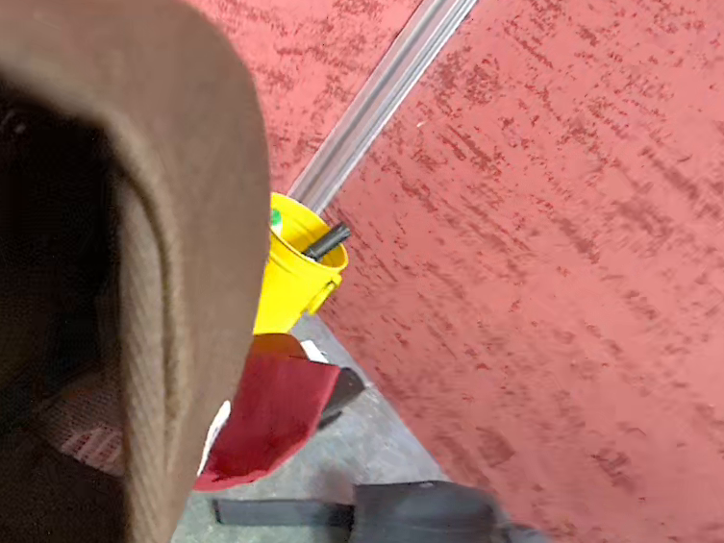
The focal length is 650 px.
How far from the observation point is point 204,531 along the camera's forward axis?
1.409 ft

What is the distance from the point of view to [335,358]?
0.717 metres

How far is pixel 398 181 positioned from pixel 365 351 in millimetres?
187

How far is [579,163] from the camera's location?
0.710m

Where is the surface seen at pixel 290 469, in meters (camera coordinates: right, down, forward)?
(-0.058, 0.155, 0.543)

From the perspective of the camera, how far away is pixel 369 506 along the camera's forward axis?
0.502 metres

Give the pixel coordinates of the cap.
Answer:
[190,135]

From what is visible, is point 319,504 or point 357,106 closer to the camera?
point 319,504

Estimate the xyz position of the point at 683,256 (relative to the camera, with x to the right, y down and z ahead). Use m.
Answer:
(0.255, -0.006, 0.672)

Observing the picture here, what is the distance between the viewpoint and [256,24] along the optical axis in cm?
57.9

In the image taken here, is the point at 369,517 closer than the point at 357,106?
Yes

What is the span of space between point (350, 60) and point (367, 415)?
34.1cm

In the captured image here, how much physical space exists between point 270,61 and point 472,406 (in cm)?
39.5

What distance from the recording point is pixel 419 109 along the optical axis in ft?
2.574

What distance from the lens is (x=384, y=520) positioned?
49.3 cm

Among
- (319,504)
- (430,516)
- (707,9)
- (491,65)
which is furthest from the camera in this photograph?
(491,65)

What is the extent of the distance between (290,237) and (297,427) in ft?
0.818

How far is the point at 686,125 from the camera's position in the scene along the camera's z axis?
26.48 inches
